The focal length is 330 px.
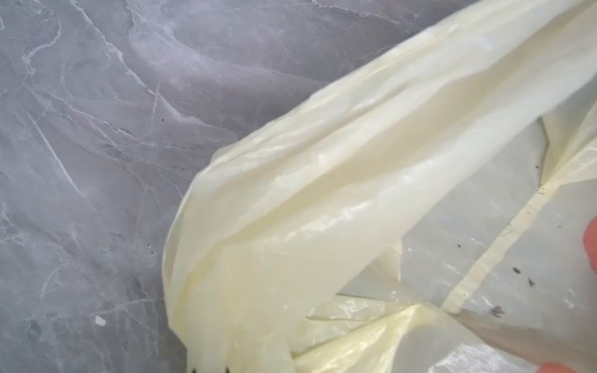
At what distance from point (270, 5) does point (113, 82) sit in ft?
0.464

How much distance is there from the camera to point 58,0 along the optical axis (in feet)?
0.711

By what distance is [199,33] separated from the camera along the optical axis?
24.1 cm

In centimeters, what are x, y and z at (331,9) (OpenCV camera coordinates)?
(2.4, -13.5, 29.2)

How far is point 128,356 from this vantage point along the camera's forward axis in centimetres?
14.2

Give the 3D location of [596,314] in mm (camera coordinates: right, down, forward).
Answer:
(156, 66, 226)

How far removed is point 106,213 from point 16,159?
0.209 ft

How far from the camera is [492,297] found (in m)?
0.212

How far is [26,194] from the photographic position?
15.5cm

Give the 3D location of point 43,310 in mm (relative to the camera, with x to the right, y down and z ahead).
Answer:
(-123, 57, 136)

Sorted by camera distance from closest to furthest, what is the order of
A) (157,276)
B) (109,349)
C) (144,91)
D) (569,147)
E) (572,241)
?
(109,349) < (157,276) < (144,91) < (572,241) < (569,147)

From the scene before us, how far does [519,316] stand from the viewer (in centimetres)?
21.2

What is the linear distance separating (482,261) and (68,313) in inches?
8.93

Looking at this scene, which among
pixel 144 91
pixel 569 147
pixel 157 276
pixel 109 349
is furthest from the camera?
pixel 569 147

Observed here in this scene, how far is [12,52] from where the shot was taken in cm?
18.8

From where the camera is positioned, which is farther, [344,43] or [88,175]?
[344,43]

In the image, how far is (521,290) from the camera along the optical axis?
8.64 inches

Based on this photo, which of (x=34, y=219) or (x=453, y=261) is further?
(x=453, y=261)

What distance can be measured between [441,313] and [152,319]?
0.149 m

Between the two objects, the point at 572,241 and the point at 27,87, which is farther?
the point at 572,241

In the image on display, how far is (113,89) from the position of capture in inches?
7.83

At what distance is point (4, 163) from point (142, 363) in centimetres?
13.3

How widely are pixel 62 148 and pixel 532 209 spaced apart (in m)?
0.290
